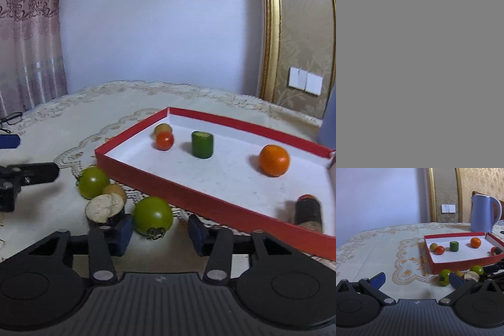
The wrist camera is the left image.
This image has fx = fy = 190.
Q: How far away does the small potato at (114, 190) sit from the point where this was shot in mm?
A: 173
Q: Which of the red tomato at (164, 140) and the red box at (214, 211) is at the front, depth-wise?
A: red box
Q: Along the viewing direction, how far away is the spot at pixel (110, 184) in mm?
A: 182
